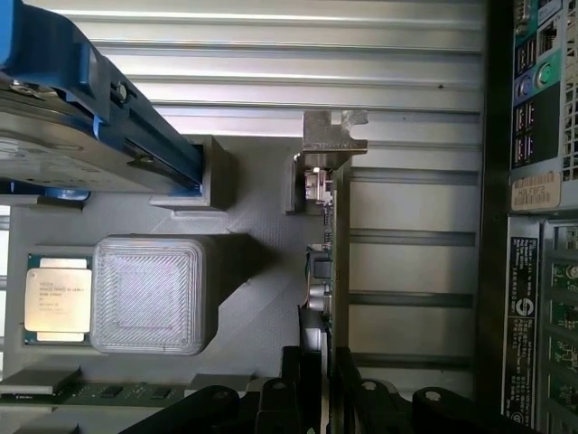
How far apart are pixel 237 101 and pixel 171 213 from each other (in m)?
0.085

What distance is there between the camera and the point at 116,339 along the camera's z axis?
0.083m

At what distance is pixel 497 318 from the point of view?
20.6 centimetres

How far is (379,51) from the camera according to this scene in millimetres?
234

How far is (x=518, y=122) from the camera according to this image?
0.664ft

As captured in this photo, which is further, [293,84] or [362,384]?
[293,84]

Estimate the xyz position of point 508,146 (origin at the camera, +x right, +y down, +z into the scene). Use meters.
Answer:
(0.130, -0.045, 0.208)

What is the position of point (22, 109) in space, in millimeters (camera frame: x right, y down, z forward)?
(-66, -28, 87)

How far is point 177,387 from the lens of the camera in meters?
0.218

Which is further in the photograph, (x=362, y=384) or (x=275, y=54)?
(x=275, y=54)

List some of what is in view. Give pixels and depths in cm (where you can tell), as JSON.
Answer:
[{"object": "raised grey block", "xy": [148, 294], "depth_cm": 8.3}, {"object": "holder", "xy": [261, 272], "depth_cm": 22.4}, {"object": "square silver chip", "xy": [55, 297], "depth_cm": 20.9}, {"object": "gpu", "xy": [336, 236]}, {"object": "hard drive", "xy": [53, 154], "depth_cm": 12.7}, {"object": "green memory stick", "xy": [108, 391], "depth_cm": 20.9}]

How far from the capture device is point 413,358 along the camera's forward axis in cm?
22.5

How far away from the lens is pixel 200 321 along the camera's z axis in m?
0.084

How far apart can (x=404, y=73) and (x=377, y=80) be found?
0.018m

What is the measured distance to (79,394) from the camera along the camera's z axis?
0.671 ft

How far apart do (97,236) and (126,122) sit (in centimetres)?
14.6

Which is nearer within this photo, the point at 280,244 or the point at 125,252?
the point at 125,252

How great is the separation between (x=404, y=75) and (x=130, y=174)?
0.594ft
